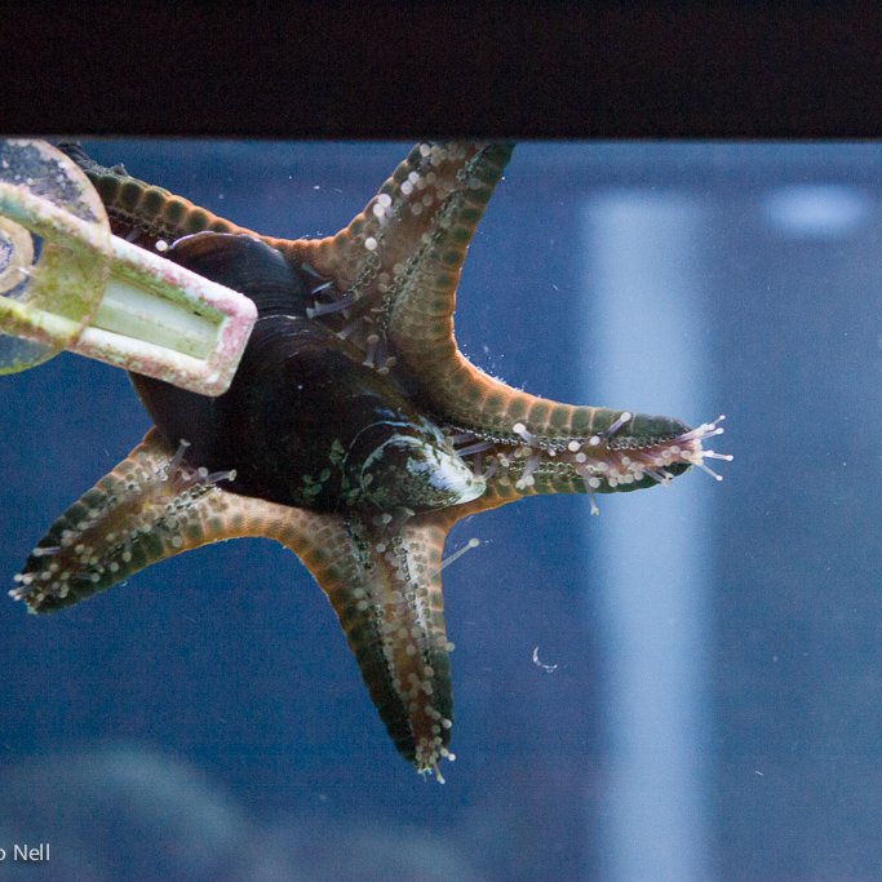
Which one is closer up, the plastic airline holder or the starfish at x=302, y=419? the plastic airline holder
I want to know how far the point at x=775, y=159 is from the camera. (in centimetres) about 19.5 centimeters
What distance separates the point at x=617, y=127 from the camera in centimetres? about 12.7 centimeters
How far is the plastic airline holder at x=32, y=271 located from the point at x=617, y=127 in centimetres? about 7.5 centimeters
Need depth of the point at x=388, y=391 from the camera. (in centimetres) about 17.6 centimeters
